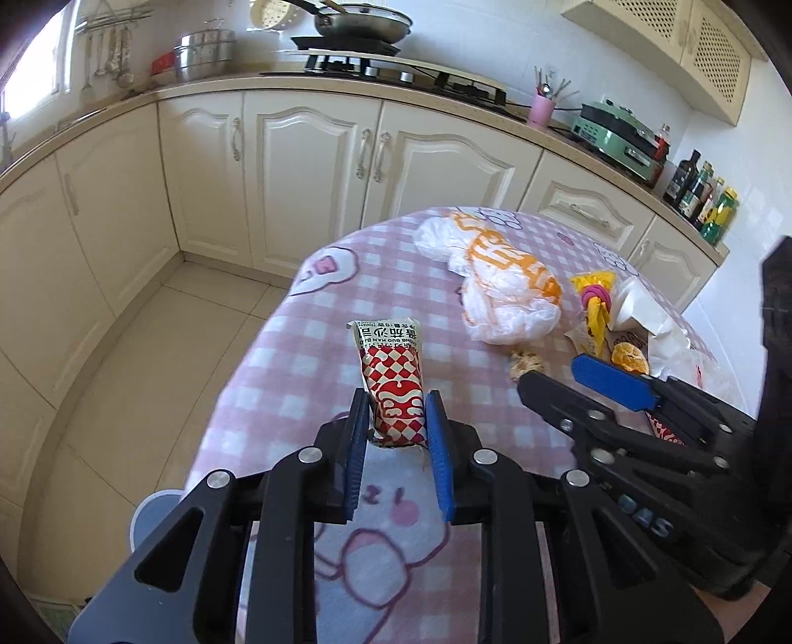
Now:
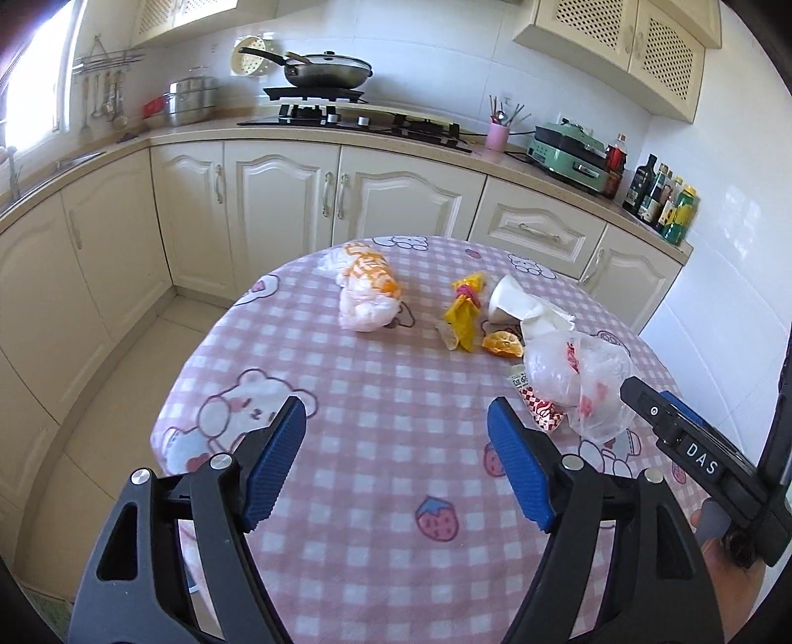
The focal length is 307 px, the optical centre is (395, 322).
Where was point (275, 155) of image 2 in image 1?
[304, 108]
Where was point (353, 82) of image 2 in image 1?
[391, 36]
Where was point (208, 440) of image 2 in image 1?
hidden
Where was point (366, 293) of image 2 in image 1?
[518, 293]
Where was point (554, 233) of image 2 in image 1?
[604, 218]
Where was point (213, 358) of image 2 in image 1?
[273, 393]
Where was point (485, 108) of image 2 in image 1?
[529, 79]
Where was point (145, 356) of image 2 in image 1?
[148, 330]
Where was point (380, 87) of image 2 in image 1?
[417, 47]
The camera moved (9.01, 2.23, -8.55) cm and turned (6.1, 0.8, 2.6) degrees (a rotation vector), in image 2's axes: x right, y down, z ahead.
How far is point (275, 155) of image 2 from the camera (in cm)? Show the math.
In image 1: (304, 108)
Lens distortion: too large to triangulate
Depth by eye ≈ 76.5 cm
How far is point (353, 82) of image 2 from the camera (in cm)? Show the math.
In image 1: (391, 36)
Lens distortion: too large to triangulate
Depth by eye ≈ 83.7 cm
